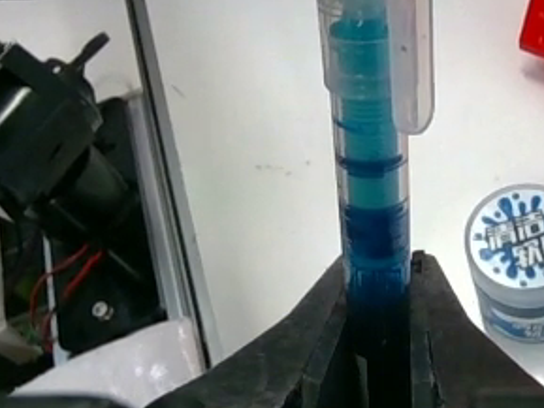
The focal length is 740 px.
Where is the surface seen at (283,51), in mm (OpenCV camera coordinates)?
(10, -119, 582)

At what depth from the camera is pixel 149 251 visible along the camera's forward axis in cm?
51.9

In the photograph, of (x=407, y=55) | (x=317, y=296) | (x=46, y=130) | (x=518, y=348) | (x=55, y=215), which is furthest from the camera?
(x=55, y=215)

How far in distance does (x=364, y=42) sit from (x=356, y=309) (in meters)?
0.041

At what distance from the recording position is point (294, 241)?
0.491 m

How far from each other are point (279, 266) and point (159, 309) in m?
0.080

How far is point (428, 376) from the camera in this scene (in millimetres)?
84

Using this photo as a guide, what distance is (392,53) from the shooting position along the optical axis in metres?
0.089

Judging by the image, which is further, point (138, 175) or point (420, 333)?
point (138, 175)

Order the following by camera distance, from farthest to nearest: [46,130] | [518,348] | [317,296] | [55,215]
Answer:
1. [55,215]
2. [46,130]
3. [518,348]
4. [317,296]

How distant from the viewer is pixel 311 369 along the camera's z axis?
0.088 m

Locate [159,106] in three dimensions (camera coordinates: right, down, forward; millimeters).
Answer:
(-85, -76, 595)

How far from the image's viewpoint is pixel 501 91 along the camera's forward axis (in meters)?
0.493

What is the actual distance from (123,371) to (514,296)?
242 millimetres

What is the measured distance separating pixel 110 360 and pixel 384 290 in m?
0.396

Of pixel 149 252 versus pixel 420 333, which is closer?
pixel 420 333

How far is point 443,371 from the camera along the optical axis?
0.278 ft

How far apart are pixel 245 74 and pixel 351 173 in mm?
495

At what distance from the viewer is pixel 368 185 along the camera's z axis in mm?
98

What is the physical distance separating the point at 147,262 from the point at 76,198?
0.063 meters

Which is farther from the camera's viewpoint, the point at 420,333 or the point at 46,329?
the point at 46,329

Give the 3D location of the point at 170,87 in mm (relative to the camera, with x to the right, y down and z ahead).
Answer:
(-77, -92, 602)

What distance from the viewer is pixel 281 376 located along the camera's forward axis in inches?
3.39
